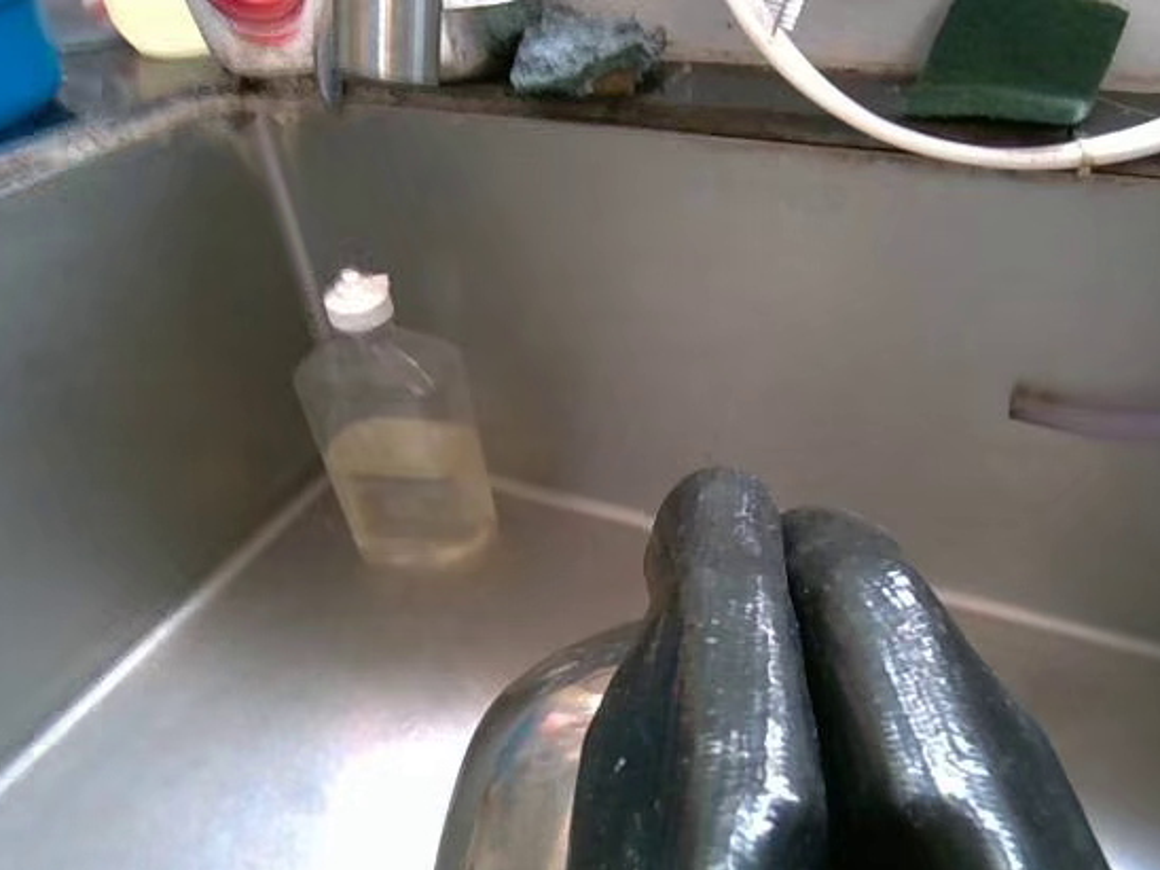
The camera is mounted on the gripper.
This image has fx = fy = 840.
Could you tell me whether the bottle at (382, 390) would fit into a gap 0.1m wide? Answer yes or no.
yes
What's the camera's distance to the bottle at (382, 390)? [m]
Its depth is about 0.395m.
